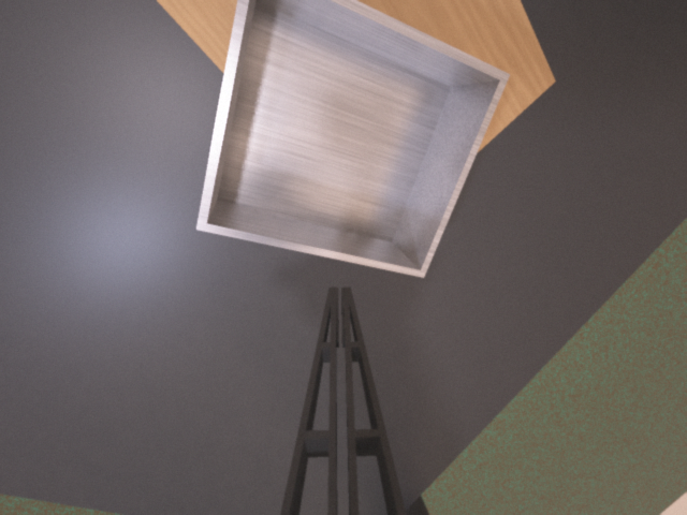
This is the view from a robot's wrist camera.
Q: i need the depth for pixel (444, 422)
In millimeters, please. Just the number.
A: 462
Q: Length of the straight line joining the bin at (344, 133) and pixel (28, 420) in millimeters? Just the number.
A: 393
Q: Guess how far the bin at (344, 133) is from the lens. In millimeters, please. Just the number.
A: 282
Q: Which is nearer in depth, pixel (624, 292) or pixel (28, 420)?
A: pixel (28, 420)
